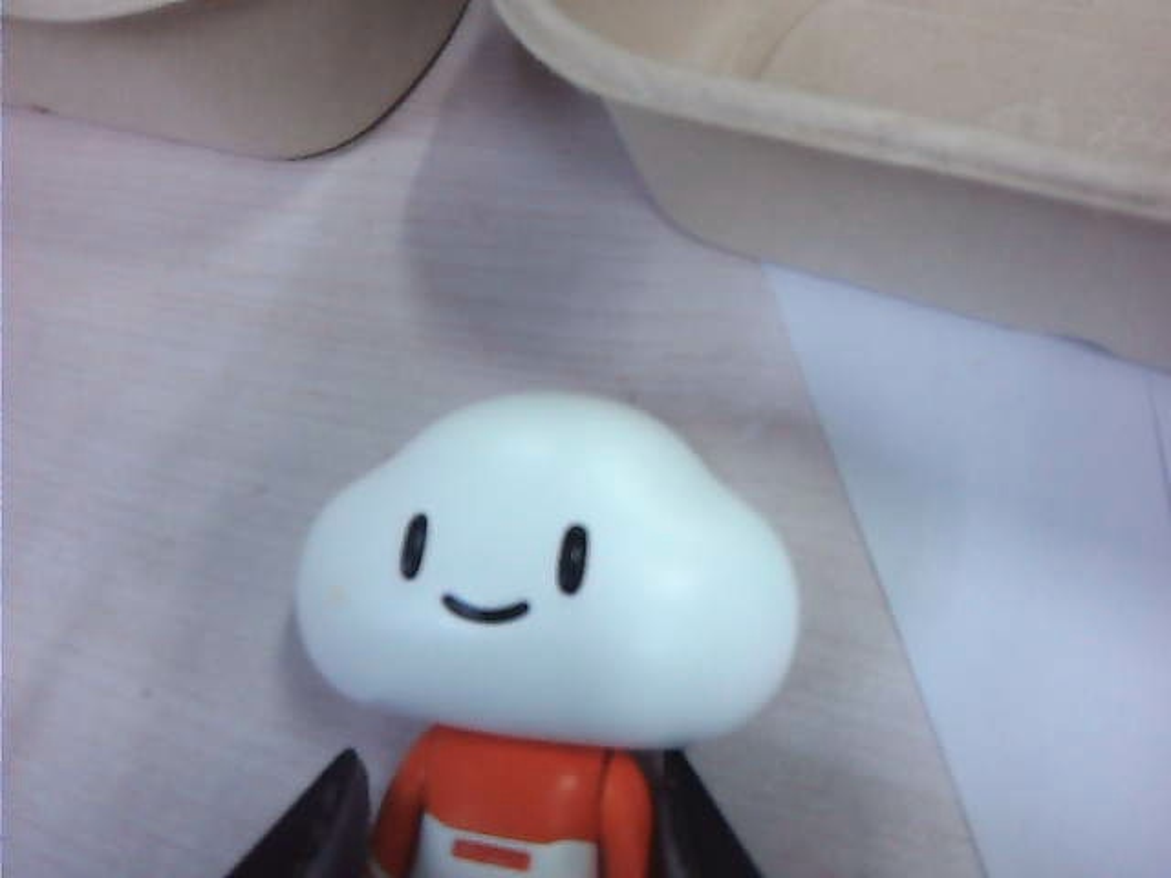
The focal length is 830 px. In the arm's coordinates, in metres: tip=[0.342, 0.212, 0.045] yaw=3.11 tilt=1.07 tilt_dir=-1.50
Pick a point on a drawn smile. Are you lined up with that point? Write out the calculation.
Drawn smile: pixel (485, 613)
Where the gripper would land if it went straight down: (518, 760)
Error right in the picture ≈ 0.001 m
Error up in the picture ≈ 0.011 m
Picture right, in the arm's axes = (cos(yaw), sin(yaw)) = (cos(3.11), sin(3.11)) = (-1.000, 0.032)
Picture up, in the arm's axes = (-sin(yaw), cos(yaw)) = (-0.032, -1.000)
Move = error right · picture right + error up · picture up = 0.001 · (-1.000, 0.032) + 0.011 · (-0.032, -1.000) = (-0.001, -0.011) m
Goal = tip + move = (0.342, 0.212) + (-0.001, -0.011) = (0.341, 0.201) m
Distance to move = √((-0.001)² + (-0.011)²) = 0.011 m
Lined up (within 0.02 m)? 0.011 < 0.02, so yes
